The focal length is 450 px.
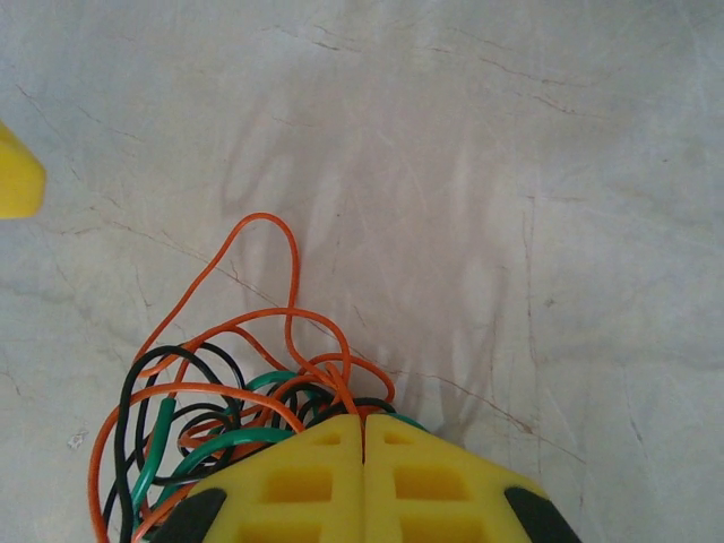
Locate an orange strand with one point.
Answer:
(324,373)

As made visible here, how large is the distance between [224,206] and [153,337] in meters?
0.052

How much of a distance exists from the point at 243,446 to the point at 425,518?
6.1cm

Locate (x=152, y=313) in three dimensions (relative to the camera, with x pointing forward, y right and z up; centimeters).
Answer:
(15.7, -7.2, -1.4)

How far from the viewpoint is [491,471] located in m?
0.067

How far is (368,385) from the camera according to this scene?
0.410 feet

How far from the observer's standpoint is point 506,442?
110mm

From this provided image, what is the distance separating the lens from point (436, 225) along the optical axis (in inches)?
4.80

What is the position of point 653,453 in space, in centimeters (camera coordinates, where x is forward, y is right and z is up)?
(9.9, 6.7, -4.0)

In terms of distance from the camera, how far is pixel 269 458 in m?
0.072

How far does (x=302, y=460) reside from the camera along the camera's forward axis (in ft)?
0.234

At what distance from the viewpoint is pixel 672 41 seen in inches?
4.13

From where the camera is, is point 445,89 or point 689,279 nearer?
point 689,279

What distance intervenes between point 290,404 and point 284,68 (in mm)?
106

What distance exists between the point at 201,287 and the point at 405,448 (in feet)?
0.326

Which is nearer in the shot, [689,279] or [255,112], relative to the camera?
[689,279]

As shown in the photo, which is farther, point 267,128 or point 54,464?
point 54,464

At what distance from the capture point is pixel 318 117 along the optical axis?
13.9 cm
